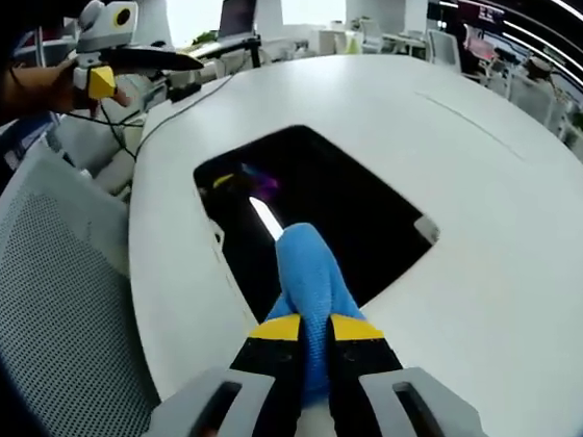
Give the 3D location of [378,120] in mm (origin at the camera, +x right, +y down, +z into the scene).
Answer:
(127, -147, 285)

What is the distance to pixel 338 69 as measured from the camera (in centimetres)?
50.8

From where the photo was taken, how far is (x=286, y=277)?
0.406 ft

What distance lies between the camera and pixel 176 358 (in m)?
0.118

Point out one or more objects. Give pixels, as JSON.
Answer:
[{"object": "mirror", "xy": [345, 198]}, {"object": "grey mesh chair", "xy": [48, 297]}]

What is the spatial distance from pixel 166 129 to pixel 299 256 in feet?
1.336

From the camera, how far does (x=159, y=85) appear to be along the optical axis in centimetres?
175.0

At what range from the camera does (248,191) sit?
8.09 inches

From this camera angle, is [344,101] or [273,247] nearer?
[273,247]

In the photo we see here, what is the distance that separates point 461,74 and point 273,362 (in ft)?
7.107

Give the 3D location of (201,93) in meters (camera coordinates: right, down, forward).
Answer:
(-0.252, -0.341, 0.494)

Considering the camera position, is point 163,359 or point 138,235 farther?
point 138,235

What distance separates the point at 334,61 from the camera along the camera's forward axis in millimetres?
590

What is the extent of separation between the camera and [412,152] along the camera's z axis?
229 mm

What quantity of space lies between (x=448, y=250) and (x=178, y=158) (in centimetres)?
33.8

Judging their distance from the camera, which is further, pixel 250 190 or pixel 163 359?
pixel 250 190

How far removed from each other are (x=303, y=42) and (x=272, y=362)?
5257 millimetres

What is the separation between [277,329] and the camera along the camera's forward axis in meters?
0.090
